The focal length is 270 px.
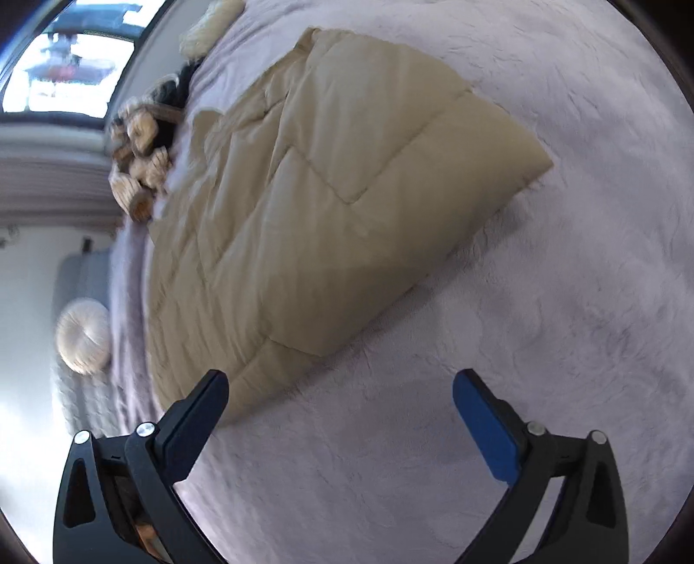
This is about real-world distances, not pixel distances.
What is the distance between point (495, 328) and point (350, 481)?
169 millimetres

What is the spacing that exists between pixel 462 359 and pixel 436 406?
0.04m

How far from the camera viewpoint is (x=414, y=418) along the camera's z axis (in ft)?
0.54

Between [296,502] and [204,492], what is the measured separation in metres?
0.33

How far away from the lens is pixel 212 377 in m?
0.10

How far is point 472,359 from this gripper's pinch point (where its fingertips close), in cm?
7.2

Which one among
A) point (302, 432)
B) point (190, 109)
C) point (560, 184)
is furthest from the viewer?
point (190, 109)

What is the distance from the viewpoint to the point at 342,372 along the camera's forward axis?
0.667 feet

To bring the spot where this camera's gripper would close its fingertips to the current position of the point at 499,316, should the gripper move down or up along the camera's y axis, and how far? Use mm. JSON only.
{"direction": "up", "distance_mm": 25}

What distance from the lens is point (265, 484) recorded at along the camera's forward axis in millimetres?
253

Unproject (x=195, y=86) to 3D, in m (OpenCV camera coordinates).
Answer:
(-0.408, -0.578, 0.486)

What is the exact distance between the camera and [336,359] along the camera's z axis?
207 mm

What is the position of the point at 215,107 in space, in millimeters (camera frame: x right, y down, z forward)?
(-235, -345, 364)

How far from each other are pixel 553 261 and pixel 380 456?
17.3 centimetres

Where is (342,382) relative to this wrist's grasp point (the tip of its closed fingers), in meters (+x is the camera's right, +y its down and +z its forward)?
(-0.001, 0.032, 0.073)

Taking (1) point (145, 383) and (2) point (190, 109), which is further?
(1) point (145, 383)

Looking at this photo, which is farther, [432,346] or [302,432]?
[302,432]

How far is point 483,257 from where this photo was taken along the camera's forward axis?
0.13 m

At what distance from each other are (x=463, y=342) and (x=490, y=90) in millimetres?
156

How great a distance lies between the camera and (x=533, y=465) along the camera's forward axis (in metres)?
0.05

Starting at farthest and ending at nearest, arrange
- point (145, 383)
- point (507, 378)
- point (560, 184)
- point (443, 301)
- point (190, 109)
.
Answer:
1. point (145, 383)
2. point (190, 109)
3. point (443, 301)
4. point (507, 378)
5. point (560, 184)

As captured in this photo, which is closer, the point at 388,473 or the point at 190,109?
the point at 388,473

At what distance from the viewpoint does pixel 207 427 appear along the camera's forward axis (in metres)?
0.09

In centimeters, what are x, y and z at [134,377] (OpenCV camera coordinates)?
(-62.4, 25.0, 59.6)

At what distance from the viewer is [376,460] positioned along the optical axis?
175 millimetres

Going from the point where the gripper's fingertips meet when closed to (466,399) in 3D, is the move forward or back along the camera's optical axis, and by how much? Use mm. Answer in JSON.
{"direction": "back", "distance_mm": 34}

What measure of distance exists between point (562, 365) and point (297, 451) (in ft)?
0.75
